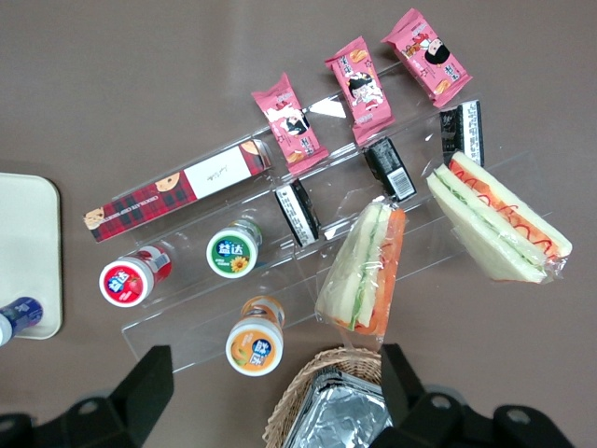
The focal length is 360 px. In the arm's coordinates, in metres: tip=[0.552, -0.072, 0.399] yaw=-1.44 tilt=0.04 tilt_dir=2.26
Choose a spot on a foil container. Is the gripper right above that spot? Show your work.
Foil container: at (340, 412)
Where the gripper would land: (302, 236)
Error right in the picture ≈ 0.049 m
Error up in the picture ≈ -0.281 m
Picture right, in the arm's axes = (cos(yaw), sin(yaw)) = (cos(-1.44), sin(-1.44)) = (0.130, -0.991)
Picture up, in the arm's axes = (-sin(yaw), cos(yaw)) = (0.991, 0.130)
Move = error right × picture right + error up × picture up = 0.049 × (0.130, -0.991) + (-0.281) × (0.991, 0.130) = (-0.272, -0.085) m
New position = tip + move = (0.552, -0.072) + (-0.272, -0.085) = (0.280, -0.157) m
Length of the move = √((-0.272)² + (-0.085)²) = 0.285 m
Lined up (within 0.02 m)? 0.285 ≥ 0.02, so no
